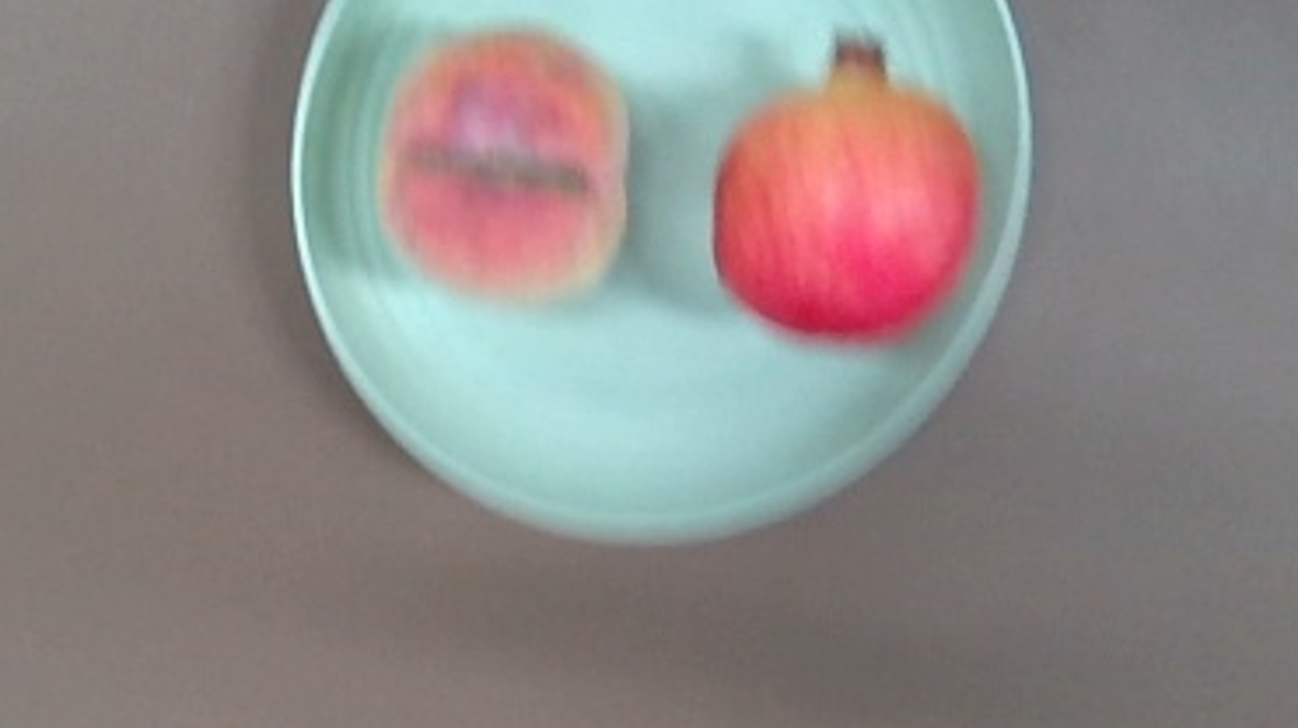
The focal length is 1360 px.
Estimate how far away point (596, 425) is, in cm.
45.5
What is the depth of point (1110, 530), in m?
0.481
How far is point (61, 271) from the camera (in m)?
0.436
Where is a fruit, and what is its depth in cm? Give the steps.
Pixel: (851, 180)
Endpoints: (747, 307), (945, 109)
Size in pixels = √((945 − 747)² + (307 − 109)²) = 280 px
Physical size ≈ 7.6 cm
Depth = focal length × physical size / size in pixels = 1360 × 7.6 / 280 = 36.9 cm
